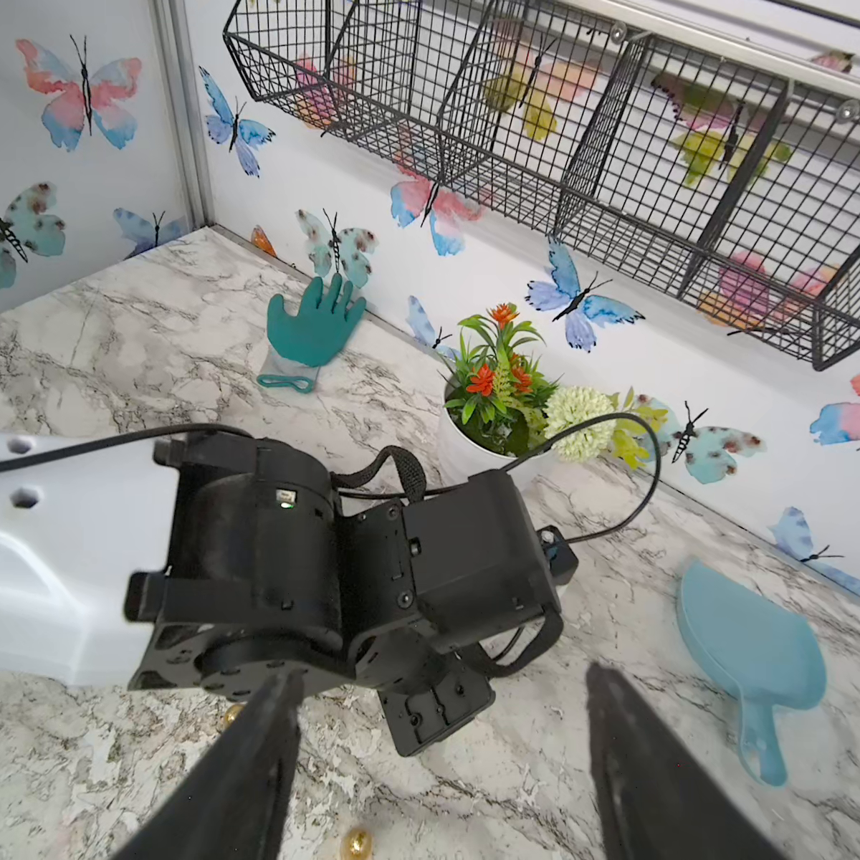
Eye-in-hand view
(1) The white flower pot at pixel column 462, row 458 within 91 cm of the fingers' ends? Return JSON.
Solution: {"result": true}
